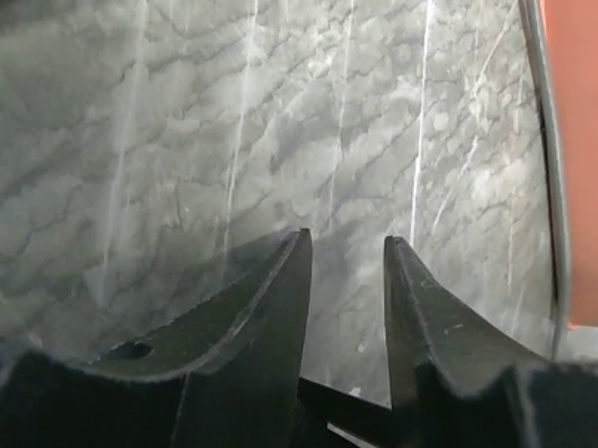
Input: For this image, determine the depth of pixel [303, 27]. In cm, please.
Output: Somewhere near 15.4 centimetres.
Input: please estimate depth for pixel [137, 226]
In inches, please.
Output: Around 5.0 inches.
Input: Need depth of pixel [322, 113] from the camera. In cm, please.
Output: Estimated at 16.2 centimetres.
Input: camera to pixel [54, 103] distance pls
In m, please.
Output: About 0.113 metres.
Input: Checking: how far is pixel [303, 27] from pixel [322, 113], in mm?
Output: I get 24 millimetres.
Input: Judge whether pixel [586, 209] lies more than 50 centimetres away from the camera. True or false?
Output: false
